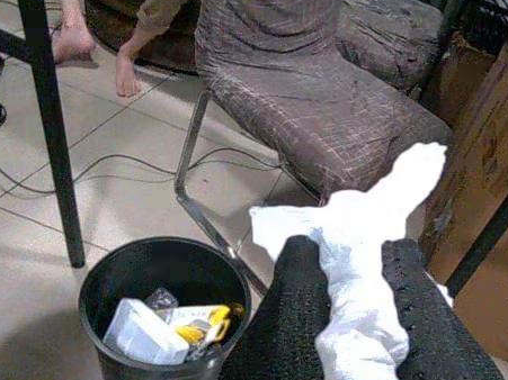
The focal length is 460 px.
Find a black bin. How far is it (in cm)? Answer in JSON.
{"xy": [205, 281], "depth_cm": 82.2}
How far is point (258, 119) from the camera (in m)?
0.838
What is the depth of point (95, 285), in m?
0.692
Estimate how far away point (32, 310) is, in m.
0.881
